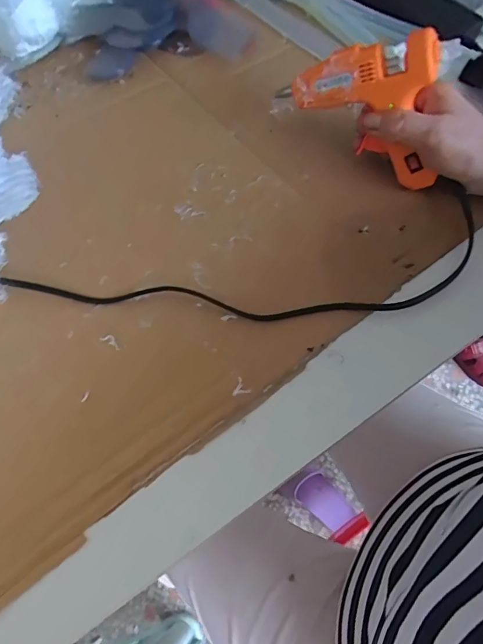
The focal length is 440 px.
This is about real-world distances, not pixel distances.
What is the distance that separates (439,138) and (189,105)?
0.26 meters

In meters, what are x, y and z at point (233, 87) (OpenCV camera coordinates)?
(-0.008, -0.239, 0.440)

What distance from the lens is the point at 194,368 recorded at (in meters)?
0.30

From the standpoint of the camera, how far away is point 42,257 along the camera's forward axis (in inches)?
13.98

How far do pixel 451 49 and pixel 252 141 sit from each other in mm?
223

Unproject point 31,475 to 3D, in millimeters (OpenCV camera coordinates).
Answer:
(-128, 94, 276)

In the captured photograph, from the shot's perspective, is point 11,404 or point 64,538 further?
point 11,404

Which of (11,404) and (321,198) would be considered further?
(321,198)

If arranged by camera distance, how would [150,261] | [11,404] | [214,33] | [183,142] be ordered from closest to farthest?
1. [11,404]
2. [150,261]
3. [183,142]
4. [214,33]

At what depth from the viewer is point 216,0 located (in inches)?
19.85

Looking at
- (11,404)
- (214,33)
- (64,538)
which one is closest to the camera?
(64,538)

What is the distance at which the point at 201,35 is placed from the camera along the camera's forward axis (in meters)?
0.48

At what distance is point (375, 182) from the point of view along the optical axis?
14.44 inches

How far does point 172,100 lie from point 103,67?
8.1cm

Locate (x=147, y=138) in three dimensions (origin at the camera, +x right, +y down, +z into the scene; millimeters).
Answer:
(-93, -183, 437)

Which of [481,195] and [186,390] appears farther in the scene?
[481,195]

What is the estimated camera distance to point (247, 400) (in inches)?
11.51

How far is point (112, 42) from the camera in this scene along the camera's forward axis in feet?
1.50

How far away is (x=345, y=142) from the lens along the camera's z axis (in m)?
0.38

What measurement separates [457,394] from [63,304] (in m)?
1.02

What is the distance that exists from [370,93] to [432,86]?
45 millimetres

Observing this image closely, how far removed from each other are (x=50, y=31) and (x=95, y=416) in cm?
41.9

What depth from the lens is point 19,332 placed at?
322 mm
